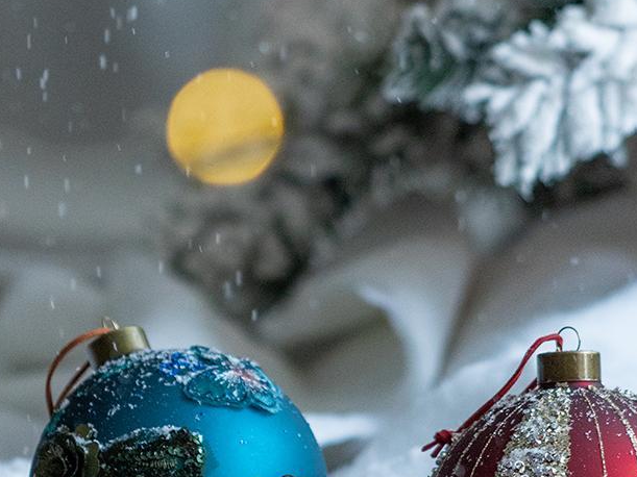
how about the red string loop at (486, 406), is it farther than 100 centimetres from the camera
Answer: No.
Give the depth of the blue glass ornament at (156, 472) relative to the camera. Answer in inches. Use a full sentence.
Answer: The camera is separated from the blue glass ornament at (156, 472) by 25.8 inches.
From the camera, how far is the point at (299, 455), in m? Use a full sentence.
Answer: In camera coordinates, the point at (299, 455) has a depth of 0.682 metres.
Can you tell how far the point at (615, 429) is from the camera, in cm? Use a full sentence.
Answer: From where the picture was taken, the point at (615, 429) is about 63.2 centimetres away.
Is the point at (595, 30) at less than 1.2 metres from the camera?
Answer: Yes.
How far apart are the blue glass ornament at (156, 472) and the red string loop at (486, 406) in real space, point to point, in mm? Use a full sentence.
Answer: Taking depth into account, the blue glass ornament at (156, 472) and the red string loop at (486, 406) are 93 millimetres apart.
